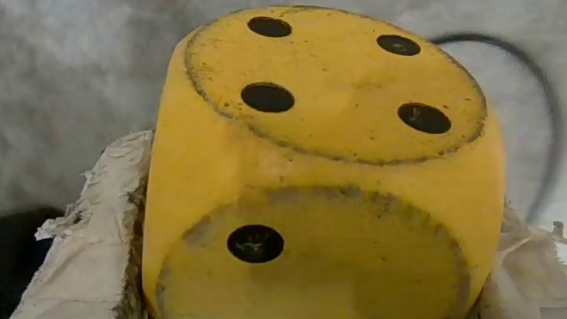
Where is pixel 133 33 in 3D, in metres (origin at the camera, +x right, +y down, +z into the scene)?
(-0.138, -0.115, 0.498)

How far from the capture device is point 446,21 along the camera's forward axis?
19.02 inches

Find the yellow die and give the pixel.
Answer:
(319,201)

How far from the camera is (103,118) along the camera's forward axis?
0.536 m

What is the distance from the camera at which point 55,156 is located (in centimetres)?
55.8

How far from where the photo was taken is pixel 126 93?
1.721 feet

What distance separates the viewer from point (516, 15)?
479 millimetres

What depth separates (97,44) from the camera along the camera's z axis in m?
0.504

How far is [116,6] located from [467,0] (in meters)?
0.302

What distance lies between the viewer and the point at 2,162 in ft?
1.850

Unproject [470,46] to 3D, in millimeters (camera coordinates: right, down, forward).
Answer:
(158, -97, 491)

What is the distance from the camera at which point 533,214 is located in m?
0.560
